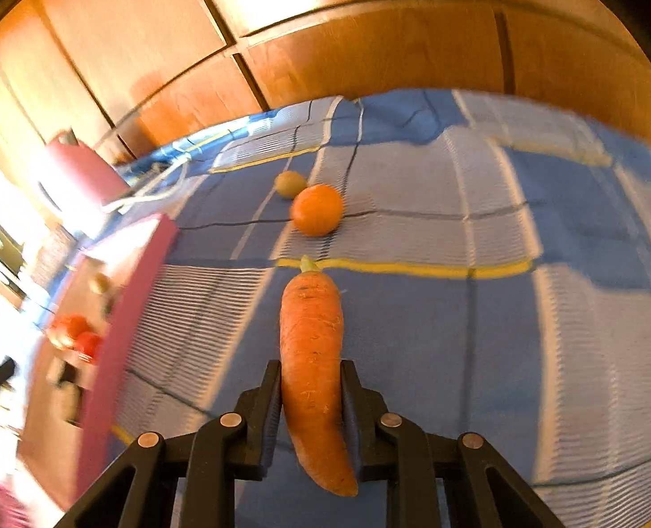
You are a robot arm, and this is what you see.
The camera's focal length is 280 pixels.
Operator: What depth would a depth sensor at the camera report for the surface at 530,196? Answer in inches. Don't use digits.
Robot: six inches
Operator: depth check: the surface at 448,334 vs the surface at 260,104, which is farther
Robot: the surface at 260,104
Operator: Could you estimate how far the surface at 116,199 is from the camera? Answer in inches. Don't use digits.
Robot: sixteen inches
